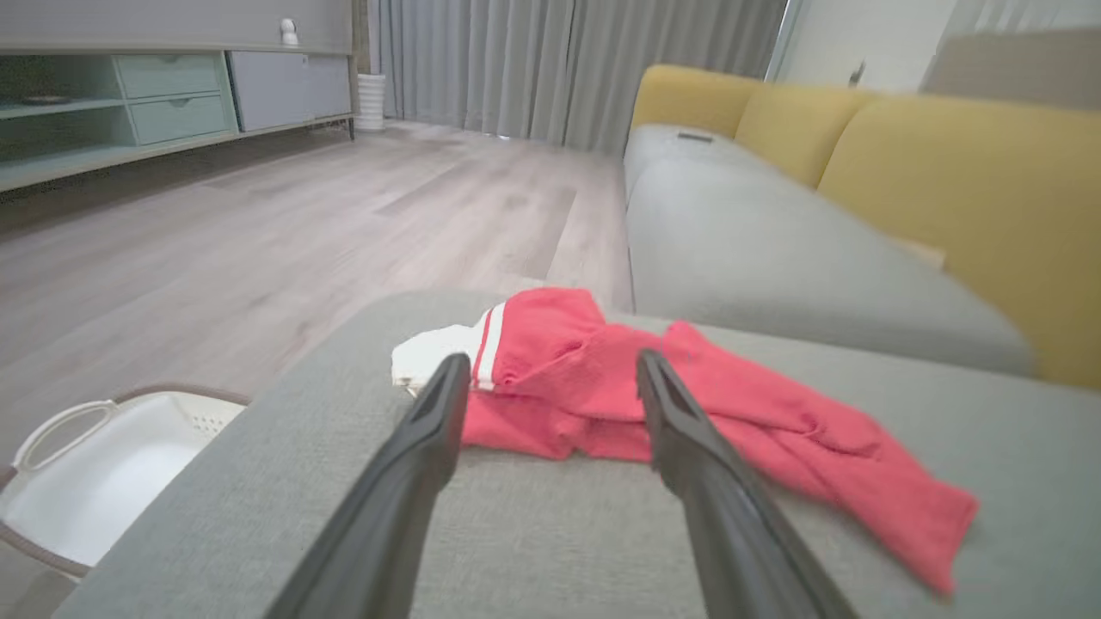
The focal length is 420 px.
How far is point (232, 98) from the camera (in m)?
1.705
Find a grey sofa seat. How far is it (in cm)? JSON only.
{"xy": [754, 260], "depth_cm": 67.5}
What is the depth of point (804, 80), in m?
2.386
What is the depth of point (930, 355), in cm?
60.5
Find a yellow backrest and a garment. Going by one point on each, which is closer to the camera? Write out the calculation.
Yellow backrest: at (968, 174), depth ≈ 85.1 cm
Garment: at (552, 405), depth ≈ 25.9 cm
Comparison: 25.9 < 85.1
Answer: garment
